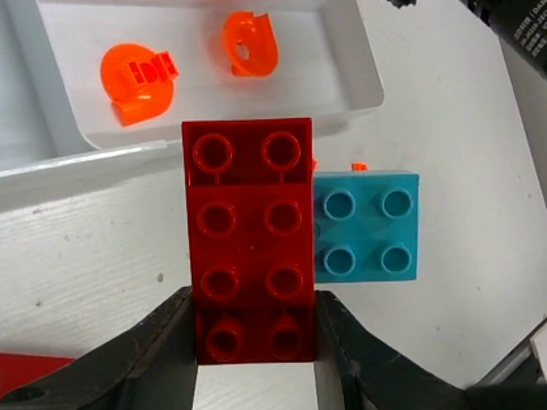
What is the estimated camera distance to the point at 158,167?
0.33 m

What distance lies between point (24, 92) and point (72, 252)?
3.50 inches

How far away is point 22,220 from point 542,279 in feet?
1.98

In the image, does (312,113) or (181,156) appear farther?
(312,113)

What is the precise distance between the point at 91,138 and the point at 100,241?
5.9 cm

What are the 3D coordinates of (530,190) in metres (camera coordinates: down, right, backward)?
(-0.019, 0.336, -0.663)

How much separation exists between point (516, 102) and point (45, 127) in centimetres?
60.6

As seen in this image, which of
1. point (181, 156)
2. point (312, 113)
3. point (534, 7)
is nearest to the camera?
point (534, 7)

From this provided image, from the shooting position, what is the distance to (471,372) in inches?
19.50

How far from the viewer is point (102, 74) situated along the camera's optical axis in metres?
0.31

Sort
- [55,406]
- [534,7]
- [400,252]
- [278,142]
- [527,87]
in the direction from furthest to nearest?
[527,87] → [534,7] → [400,252] → [278,142] → [55,406]

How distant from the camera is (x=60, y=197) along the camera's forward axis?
283 millimetres

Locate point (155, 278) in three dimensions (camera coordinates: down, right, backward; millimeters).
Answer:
(44, -71, -307)

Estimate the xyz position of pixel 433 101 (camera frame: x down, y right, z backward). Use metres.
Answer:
(-0.109, 0.169, -0.548)

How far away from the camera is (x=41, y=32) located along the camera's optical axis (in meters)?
0.26

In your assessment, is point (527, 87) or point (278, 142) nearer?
point (278, 142)

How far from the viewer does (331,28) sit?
1.477 feet

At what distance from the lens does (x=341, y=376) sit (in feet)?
0.28

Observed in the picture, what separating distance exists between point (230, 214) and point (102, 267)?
0.616ft

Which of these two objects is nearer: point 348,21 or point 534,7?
point 534,7

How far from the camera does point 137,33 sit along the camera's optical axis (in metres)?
0.33

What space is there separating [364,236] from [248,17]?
0.26 meters

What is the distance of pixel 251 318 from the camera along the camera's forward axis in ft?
0.44
